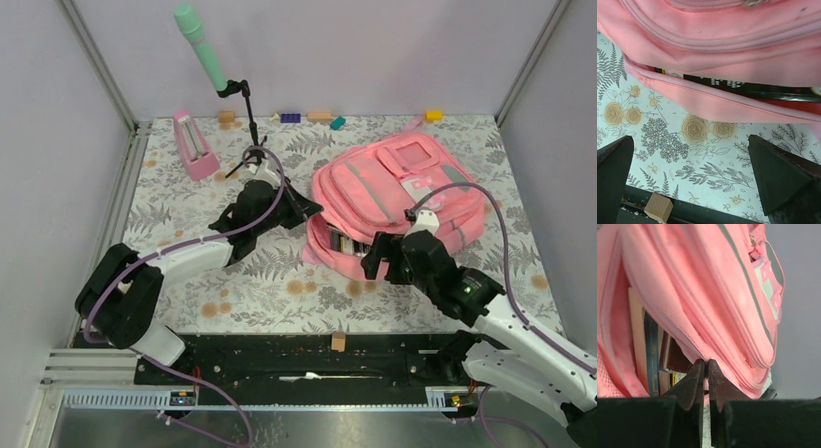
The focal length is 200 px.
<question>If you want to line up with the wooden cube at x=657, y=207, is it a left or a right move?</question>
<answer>Left, as far as I can tell.</answer>
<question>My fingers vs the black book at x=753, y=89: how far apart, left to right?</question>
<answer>51 mm right to line up with the black book at x=753, y=89.</answer>
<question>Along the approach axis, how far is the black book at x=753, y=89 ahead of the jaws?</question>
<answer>Still 38 mm.</answer>
